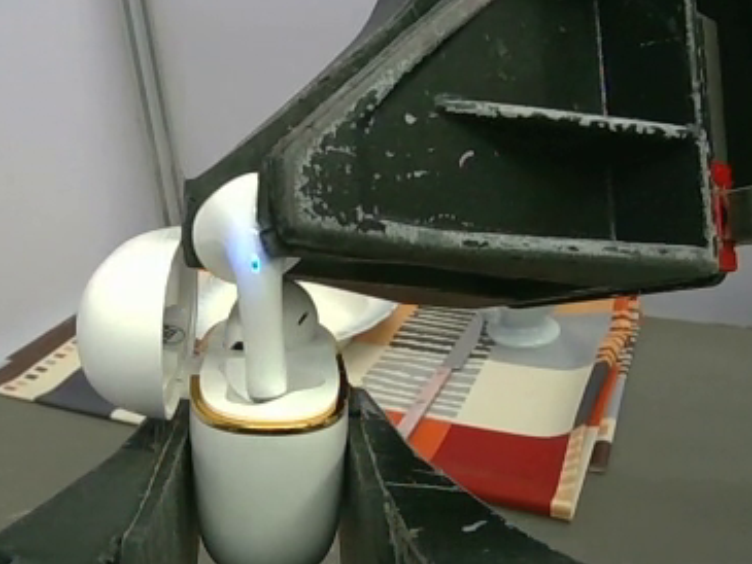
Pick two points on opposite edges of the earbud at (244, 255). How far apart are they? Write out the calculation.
Physical size ≈ 2.6 cm
Edge pixels: (220, 190), (286, 363)
Size in the image = √((286 - 220)² + (363 - 190)²) = 185 px
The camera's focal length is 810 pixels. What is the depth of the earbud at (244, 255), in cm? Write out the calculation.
Distance = focal length · physical size / size in the image = 810 · 2.6 / 185 = 11.4 cm
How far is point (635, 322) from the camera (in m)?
0.718
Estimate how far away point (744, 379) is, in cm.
63.6
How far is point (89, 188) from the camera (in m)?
0.942
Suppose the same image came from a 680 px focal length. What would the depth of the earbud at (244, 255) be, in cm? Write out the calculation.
Distance = focal length · physical size / size in the image = 680 · 2.6 / 185 = 9.6 cm
